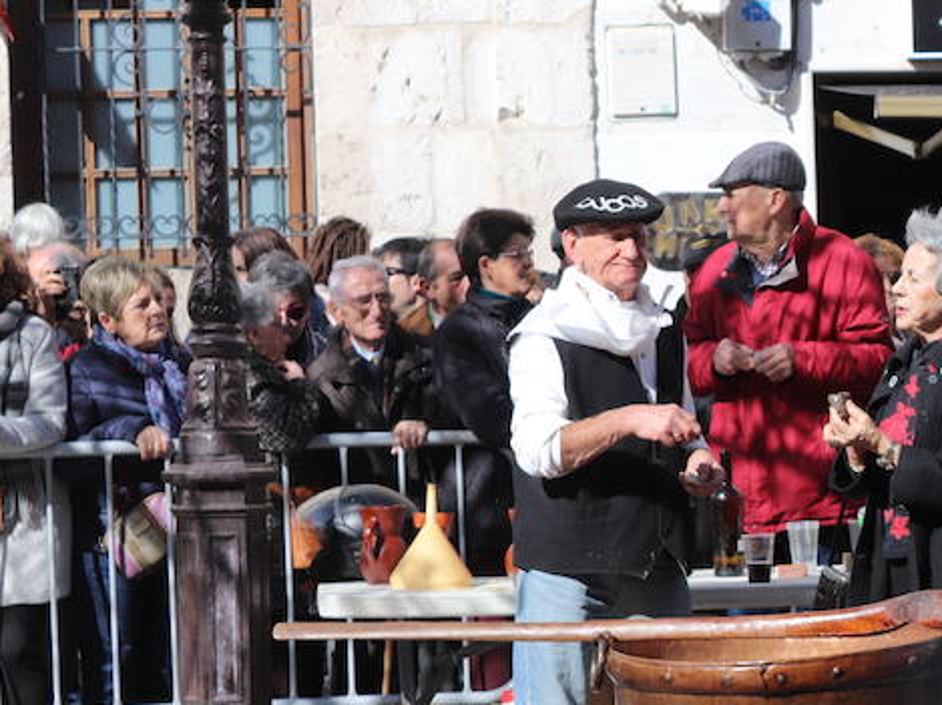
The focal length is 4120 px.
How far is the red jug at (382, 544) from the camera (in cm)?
1310.0
